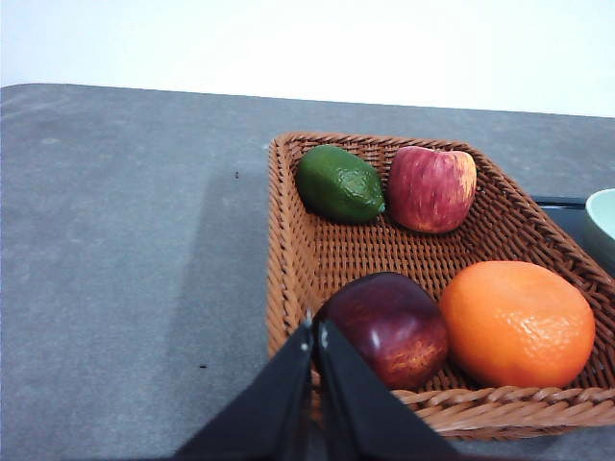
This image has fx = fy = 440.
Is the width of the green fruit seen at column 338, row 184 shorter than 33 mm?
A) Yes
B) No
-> B
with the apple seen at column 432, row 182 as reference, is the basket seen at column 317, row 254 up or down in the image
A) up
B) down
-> B
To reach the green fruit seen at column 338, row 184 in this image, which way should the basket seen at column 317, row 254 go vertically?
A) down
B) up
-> B
